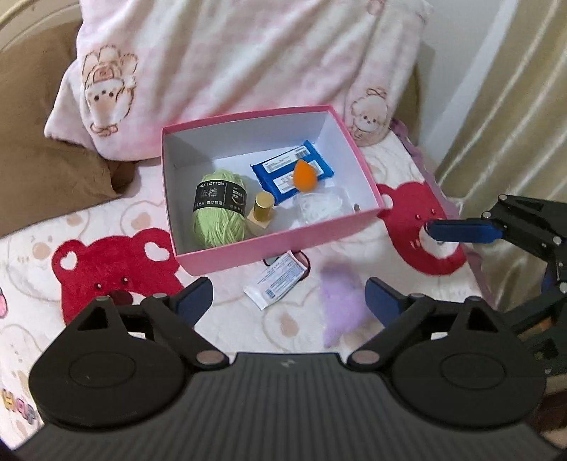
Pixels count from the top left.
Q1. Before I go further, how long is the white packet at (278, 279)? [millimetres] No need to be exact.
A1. approx. 90 mm

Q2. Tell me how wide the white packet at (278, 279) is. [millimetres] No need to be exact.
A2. approx. 45 mm

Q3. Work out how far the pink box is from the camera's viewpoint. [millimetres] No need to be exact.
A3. approx. 438 mm

